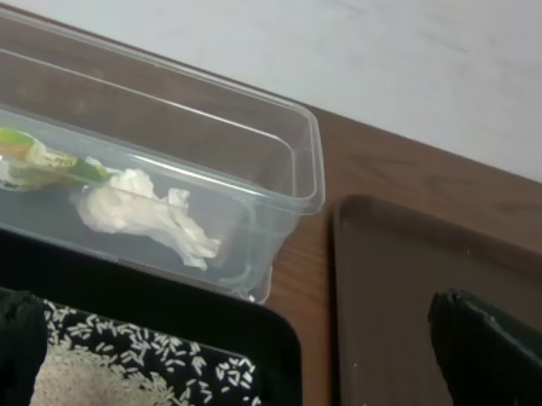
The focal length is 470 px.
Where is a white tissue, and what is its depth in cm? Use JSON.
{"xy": [120, 205], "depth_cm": 30.7}
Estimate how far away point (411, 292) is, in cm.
38.9
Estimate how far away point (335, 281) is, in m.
0.353
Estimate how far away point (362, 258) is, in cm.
40.3
